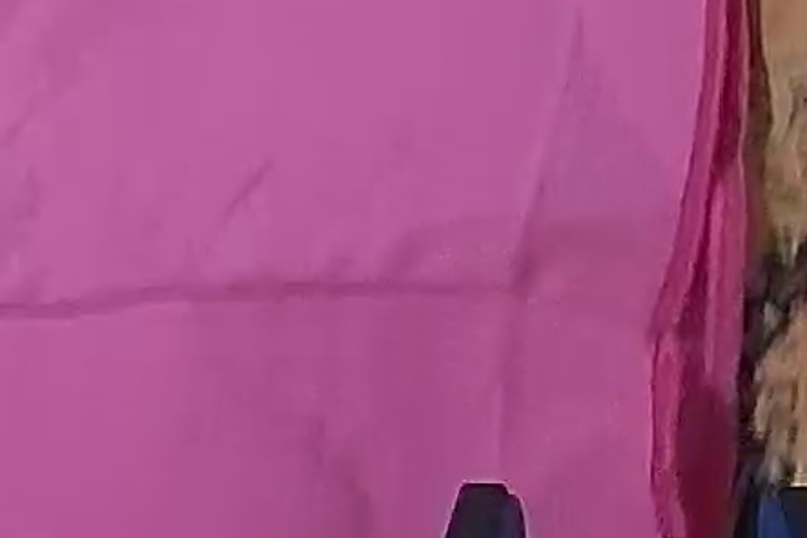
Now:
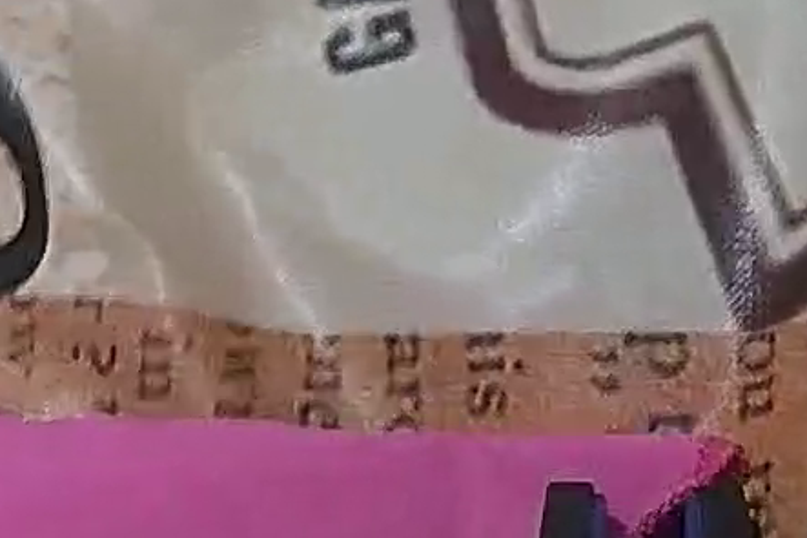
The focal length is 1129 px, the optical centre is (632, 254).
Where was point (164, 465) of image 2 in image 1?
out of view
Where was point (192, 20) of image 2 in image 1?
out of view
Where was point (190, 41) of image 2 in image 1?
out of view
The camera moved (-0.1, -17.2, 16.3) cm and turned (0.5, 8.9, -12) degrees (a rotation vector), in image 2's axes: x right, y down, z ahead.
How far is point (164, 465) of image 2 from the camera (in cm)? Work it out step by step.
In image 1: out of view, so can't triangulate
Depth ≈ 10.8 cm
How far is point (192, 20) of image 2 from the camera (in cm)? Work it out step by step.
In image 1: out of view, so can't triangulate
Depth ≈ 15.1 cm
